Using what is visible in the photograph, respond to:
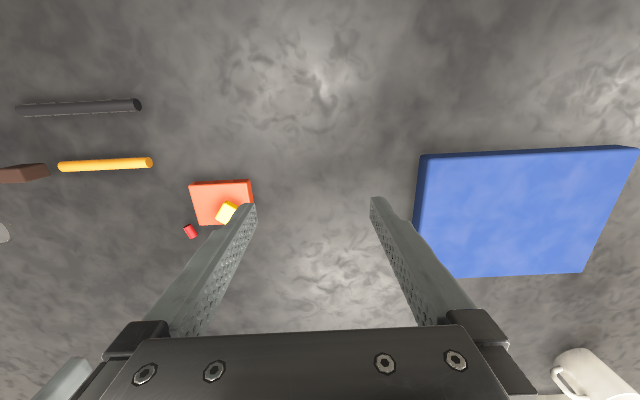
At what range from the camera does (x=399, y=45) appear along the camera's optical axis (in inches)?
11.96

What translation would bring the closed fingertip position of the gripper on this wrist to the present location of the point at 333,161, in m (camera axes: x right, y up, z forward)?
(0.026, 0.067, 0.194)

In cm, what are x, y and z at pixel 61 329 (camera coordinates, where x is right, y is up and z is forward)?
(-55.0, -27.5, 49.6)

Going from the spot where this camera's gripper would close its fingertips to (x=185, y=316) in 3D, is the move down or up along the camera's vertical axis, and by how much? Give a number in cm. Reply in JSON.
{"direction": "down", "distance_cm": 3.1}

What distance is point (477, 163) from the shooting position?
331 mm

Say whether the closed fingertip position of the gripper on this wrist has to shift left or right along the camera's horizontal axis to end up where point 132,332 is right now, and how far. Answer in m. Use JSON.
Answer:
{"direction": "left", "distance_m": 0.050}

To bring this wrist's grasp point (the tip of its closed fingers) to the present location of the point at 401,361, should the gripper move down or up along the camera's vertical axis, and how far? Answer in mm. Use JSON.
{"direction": "down", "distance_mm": 28}

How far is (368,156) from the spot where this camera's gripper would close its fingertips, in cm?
22.1

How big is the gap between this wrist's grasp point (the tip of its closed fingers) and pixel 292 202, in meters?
0.224

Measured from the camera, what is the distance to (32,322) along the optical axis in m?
0.487

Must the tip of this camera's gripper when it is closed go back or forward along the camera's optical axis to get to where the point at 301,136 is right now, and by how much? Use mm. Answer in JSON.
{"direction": "forward", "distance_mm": 179}

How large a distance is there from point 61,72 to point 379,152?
44.9 cm

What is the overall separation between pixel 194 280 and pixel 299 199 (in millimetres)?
297

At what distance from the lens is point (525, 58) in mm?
311

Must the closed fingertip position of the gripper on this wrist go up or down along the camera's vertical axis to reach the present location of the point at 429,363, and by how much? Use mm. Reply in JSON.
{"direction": "down", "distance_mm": 28}

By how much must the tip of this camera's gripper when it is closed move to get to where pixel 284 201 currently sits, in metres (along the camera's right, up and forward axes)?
(-0.054, 0.005, 0.220)

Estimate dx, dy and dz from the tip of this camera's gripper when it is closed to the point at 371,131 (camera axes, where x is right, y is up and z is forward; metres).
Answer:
(0.081, 0.109, 0.178)

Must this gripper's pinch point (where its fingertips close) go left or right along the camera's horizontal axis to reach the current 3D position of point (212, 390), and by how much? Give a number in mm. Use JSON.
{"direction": "left", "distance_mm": 17}

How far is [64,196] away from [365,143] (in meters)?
0.491

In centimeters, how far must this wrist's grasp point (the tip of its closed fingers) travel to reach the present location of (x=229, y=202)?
23.0
